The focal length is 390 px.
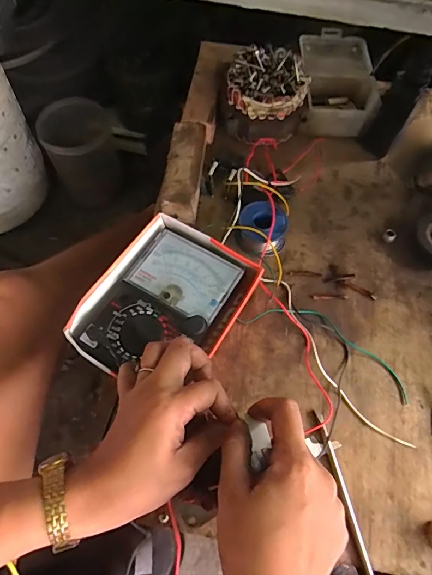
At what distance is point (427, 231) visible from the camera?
44.4 cm

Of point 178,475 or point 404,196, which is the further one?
point 404,196

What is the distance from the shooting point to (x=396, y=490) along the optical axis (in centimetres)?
33.7

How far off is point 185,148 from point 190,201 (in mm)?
78

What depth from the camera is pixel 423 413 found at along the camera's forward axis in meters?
0.367

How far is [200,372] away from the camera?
1.021 ft

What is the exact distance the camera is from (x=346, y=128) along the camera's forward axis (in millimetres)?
504

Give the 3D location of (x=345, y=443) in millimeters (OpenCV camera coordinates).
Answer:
(117, 142, 354)

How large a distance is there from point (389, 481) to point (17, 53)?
866 mm

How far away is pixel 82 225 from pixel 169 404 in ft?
2.225

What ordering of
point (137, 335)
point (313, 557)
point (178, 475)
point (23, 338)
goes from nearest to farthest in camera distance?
point (313, 557) < point (178, 475) < point (137, 335) < point (23, 338)

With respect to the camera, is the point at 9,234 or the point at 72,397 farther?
the point at 9,234

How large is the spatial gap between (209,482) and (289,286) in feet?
0.701

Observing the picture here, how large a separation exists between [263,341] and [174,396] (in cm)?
14.1

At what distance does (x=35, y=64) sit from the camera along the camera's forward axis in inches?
29.08

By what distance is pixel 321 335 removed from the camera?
0.397 metres

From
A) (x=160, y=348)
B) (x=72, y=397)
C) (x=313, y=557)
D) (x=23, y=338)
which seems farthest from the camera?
(x=72, y=397)

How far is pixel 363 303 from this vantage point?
1.363 feet

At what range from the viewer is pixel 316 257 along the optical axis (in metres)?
0.441

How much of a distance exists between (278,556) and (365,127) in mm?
483

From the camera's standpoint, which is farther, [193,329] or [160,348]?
[193,329]

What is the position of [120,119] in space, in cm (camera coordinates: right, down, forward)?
(-20.5, -36.0, 83.5)

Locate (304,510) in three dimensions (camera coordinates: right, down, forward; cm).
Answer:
(5.3, 13.4, 23.5)
